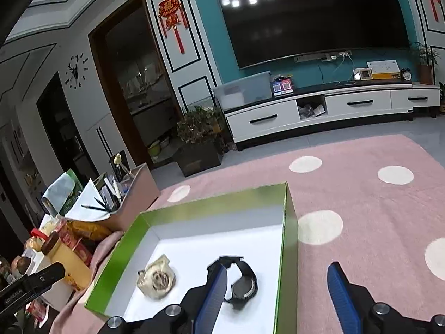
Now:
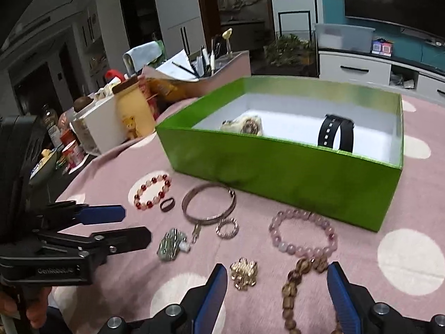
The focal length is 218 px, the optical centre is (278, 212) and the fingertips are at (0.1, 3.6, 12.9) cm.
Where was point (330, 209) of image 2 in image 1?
out of view
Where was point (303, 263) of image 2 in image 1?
out of view
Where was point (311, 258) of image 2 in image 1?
out of view
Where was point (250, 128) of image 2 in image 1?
[160, 278]
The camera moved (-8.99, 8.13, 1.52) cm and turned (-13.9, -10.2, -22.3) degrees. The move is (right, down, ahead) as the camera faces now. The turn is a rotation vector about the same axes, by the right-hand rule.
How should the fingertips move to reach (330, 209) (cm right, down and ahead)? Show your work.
Same point in image 1: out of view, so can't triangulate
Depth by eye ≈ 19.4 cm
Right of the camera = (x − centre x) × depth ÷ focal length = (330 − 278) × 19.4 ÷ 218 = 4.6 cm
Down from the camera = (y − centre y) × depth ÷ focal length = (209 − 212) × 19.4 ÷ 218 = -0.3 cm
From the fingertips = (right, down, depth) − fingertips = (4.6, -0.3, 19.4) − (0.1, 3.6, 12.9) = (4.5, -3.9, 6.5) cm
Is that point where the fingertips would close? no
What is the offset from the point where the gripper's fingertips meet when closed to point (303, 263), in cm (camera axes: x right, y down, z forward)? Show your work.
Same point in image 1: out of view, so can't triangulate
Depth by eye ≈ 16.5 cm
Right of the camera = (x − centre x) × depth ÷ focal length = (303 − 278) × 16.5 ÷ 218 = 1.9 cm
Down from the camera = (y − centre y) × depth ÷ focal length = (263 − 212) × 16.5 ÷ 218 = 3.9 cm
From the fingertips = (right, down, depth) − fingertips = (1.9, 3.9, 16.5) − (0.1, 3.6, 12.9) = (1.8, 0.3, 3.6) cm
Is that point where the fingertips would close? no
